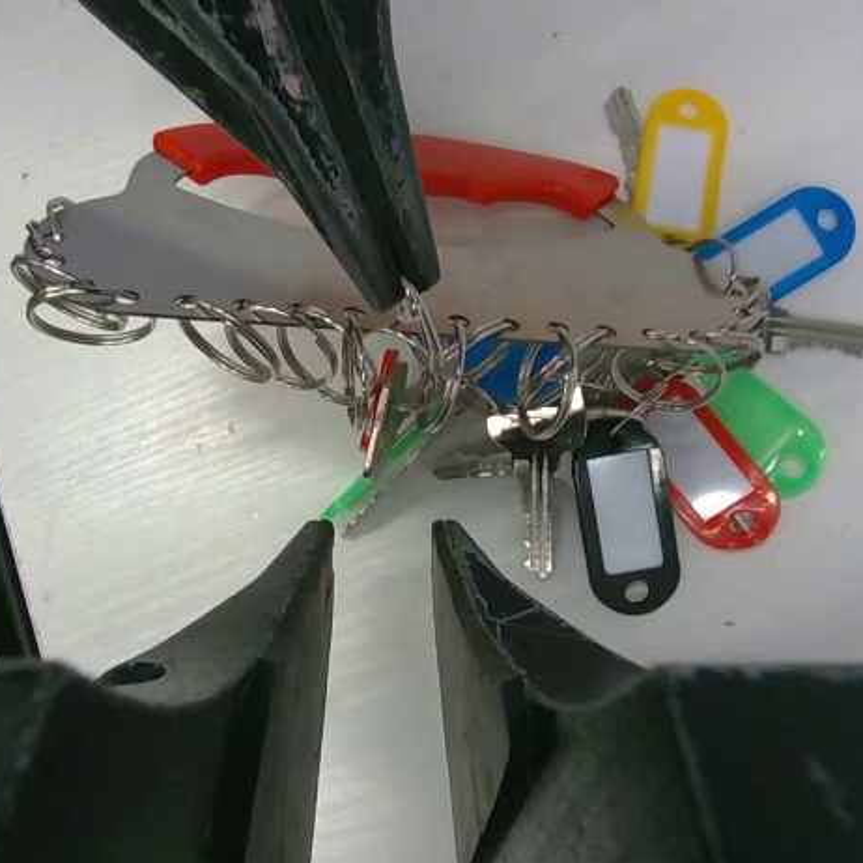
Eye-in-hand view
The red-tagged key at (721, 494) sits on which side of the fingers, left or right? right
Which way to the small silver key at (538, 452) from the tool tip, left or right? right
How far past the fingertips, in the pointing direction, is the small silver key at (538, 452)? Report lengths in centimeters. ~2.8 centimeters
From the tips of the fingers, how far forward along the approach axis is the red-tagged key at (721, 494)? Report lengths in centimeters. ~2.5 centimeters
